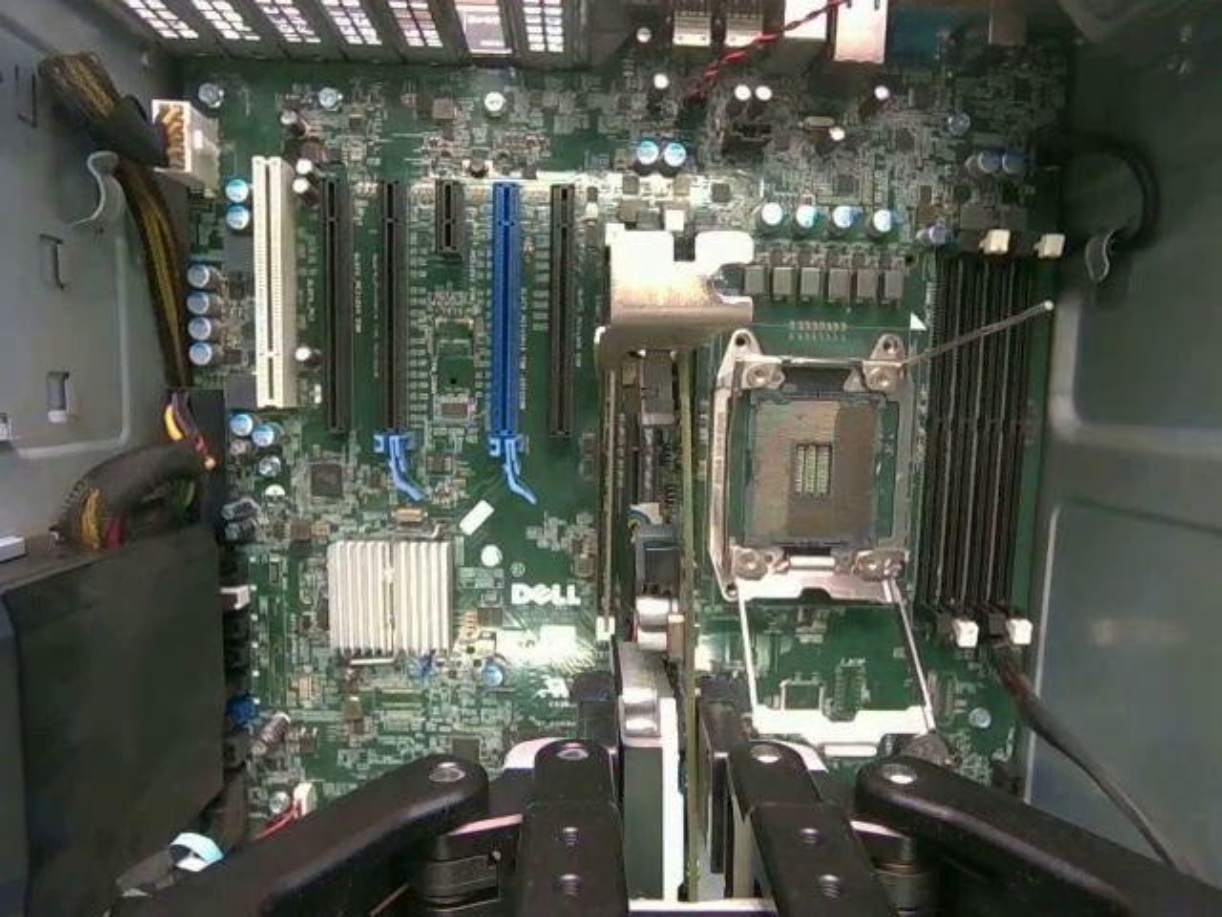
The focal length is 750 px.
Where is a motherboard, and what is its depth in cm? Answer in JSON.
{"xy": [562, 344], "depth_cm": 27.4}
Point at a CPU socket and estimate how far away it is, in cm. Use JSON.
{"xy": [808, 434], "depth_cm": 28.2}
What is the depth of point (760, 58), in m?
0.26
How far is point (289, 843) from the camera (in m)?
0.08
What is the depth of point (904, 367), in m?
0.28
